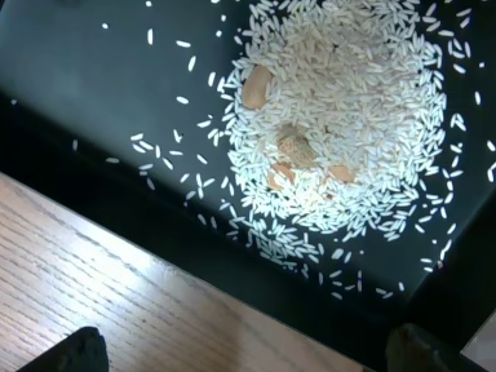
How far are the fingers' ends from the black tray near [39, 94]?
162 mm.
